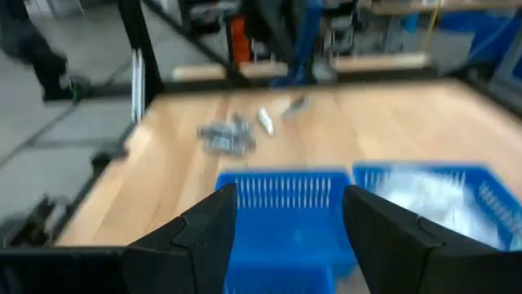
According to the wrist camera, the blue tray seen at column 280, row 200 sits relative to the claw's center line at 5 inches down.
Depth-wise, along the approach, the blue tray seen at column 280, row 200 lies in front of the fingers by 8 inches.
